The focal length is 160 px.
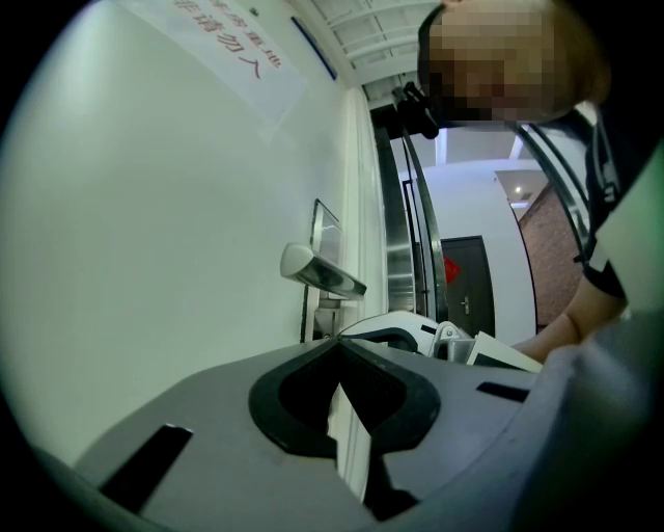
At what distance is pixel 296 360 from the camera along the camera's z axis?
0.248ft

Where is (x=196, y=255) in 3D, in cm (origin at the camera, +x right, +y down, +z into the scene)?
(-9.3, -0.7, 8.6)

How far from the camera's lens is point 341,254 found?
26.7cm

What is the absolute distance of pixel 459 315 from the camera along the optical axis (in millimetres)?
2102

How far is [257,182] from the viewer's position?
132mm

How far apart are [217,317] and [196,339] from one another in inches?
0.84

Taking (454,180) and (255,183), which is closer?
(255,183)

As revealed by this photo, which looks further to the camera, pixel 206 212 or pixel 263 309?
pixel 263 309

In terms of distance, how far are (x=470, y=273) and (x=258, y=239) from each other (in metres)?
3.137

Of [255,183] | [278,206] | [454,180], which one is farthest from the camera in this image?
[454,180]

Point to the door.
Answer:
(156, 261)

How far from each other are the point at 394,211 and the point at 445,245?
7.977ft

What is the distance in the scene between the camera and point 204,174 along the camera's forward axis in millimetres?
88

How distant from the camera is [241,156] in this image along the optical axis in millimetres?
114

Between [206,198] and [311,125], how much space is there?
0.242 m

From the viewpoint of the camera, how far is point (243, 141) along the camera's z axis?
0.113 meters

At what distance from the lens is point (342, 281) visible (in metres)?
0.121

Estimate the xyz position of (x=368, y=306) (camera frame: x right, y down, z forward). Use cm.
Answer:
(6.3, 7.2, 27.1)
